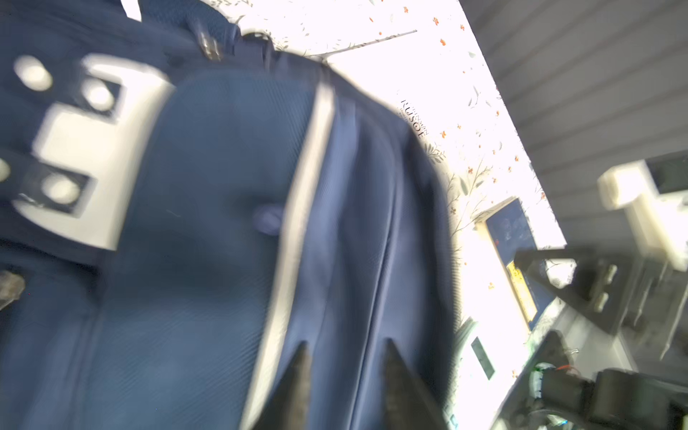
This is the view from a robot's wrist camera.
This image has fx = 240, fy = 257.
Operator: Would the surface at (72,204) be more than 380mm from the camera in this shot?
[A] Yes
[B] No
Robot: B
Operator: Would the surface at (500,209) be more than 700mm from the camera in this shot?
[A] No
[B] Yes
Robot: A
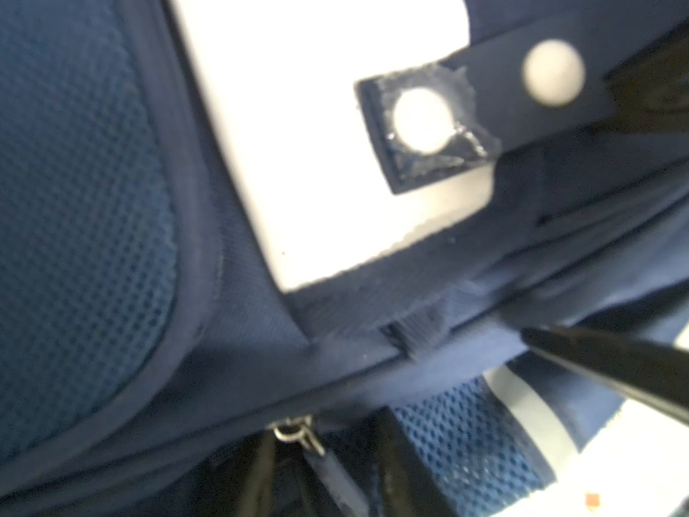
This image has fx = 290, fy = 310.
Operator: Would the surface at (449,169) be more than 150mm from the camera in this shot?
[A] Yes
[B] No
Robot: B
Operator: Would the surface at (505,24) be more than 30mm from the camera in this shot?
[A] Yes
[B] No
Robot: A
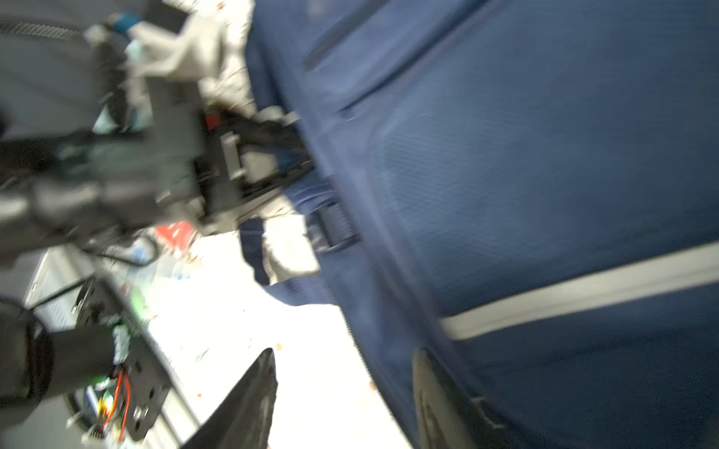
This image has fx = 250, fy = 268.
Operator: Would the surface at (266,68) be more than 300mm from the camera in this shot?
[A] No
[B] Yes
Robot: A
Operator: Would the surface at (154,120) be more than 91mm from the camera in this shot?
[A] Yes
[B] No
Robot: A
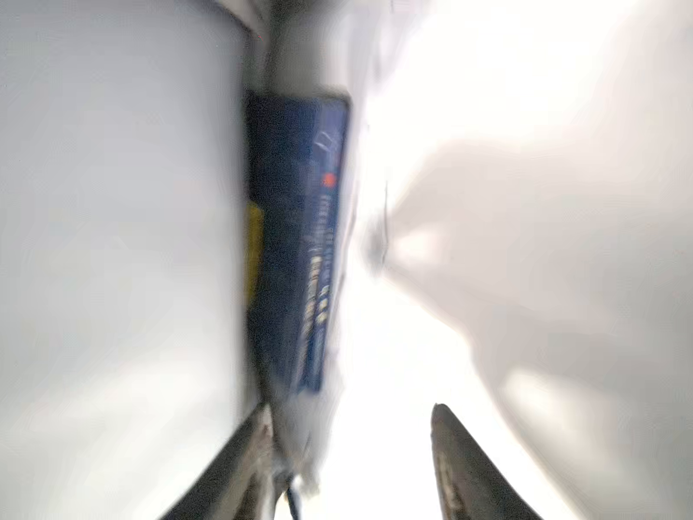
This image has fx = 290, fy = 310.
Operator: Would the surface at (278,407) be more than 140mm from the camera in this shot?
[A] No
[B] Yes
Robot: B
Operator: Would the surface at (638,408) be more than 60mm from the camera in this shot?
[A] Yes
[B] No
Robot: A
